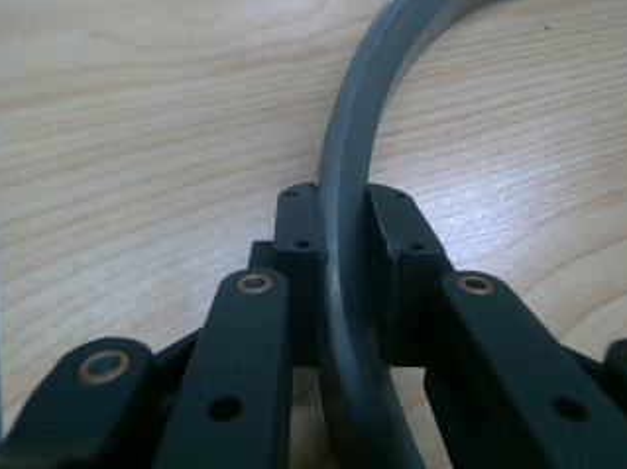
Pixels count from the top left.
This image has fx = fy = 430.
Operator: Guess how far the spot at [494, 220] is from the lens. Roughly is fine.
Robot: 12 cm
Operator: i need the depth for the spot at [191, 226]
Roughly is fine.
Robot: 11 cm
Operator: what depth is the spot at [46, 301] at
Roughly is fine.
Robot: 10 cm
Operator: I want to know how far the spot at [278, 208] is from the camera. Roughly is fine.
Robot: 9 cm
